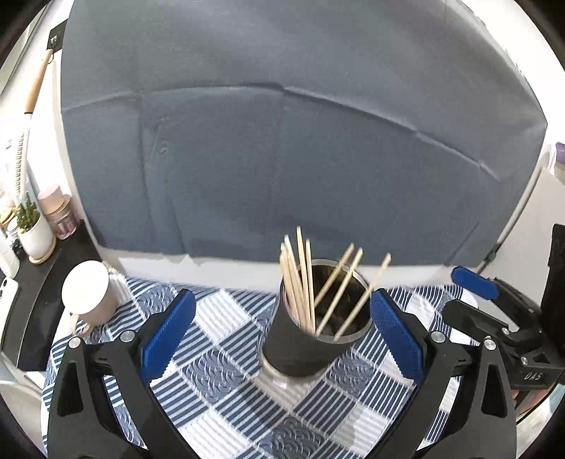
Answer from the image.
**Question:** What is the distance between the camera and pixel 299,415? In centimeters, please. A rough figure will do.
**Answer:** approx. 22 centimeters

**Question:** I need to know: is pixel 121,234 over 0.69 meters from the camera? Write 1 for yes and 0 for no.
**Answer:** 0

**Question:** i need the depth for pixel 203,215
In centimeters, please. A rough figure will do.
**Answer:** approx. 34 centimeters

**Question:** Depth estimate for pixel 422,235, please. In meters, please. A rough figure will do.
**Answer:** approx. 0.41 meters

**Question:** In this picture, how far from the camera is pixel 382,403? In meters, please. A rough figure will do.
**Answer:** approx. 0.24 meters

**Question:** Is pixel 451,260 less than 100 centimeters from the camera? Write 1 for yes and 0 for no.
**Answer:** 1

